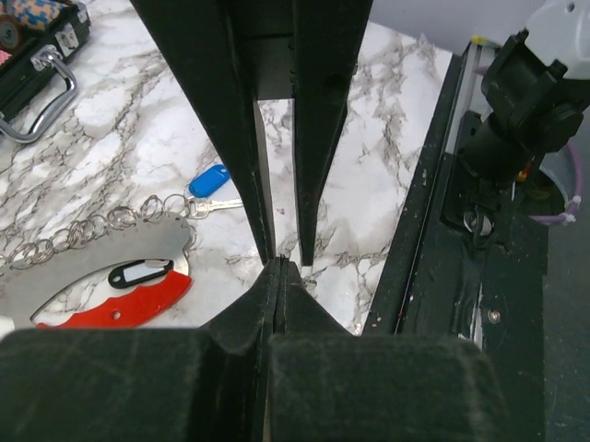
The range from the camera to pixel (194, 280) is 29.4 cm.
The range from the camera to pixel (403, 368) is 3.1 cm.
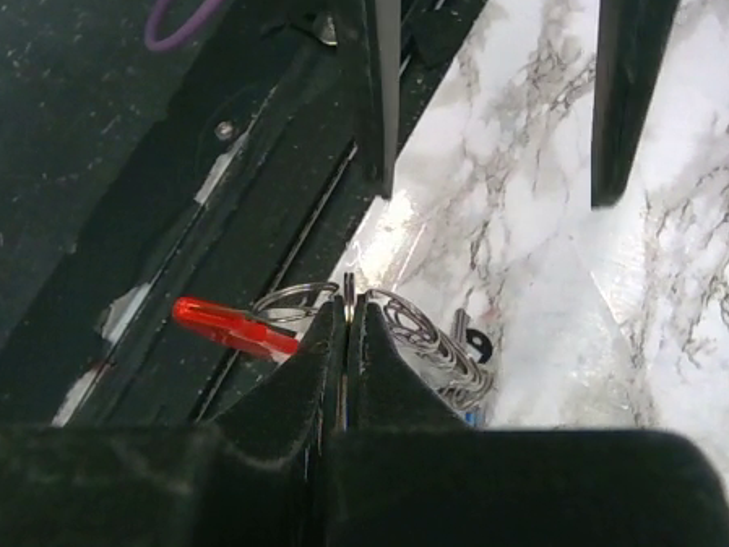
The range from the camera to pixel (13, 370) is 37.8 cm.
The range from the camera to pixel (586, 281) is 35.3 cm.
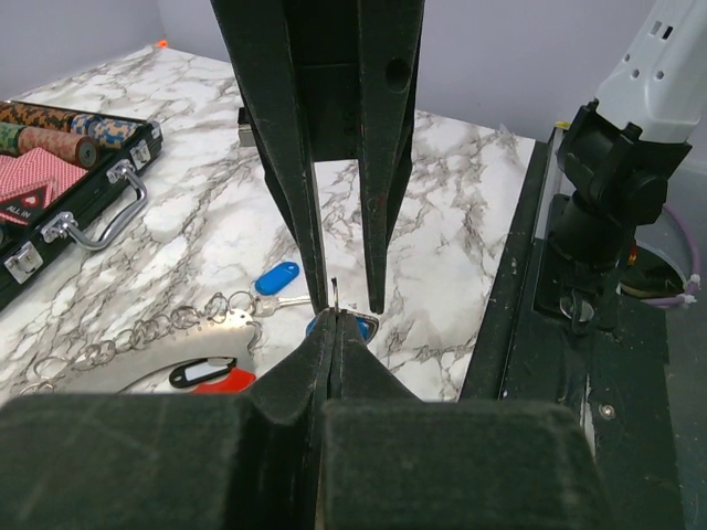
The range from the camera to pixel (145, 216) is 44.8 cm.
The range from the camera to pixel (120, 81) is 68.2 cm.
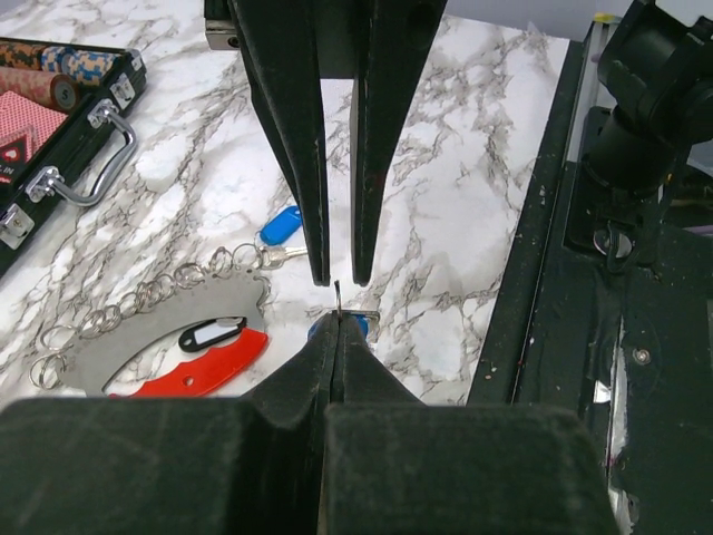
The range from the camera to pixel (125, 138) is 42.1 cm.
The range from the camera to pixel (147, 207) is 38.4 cm.
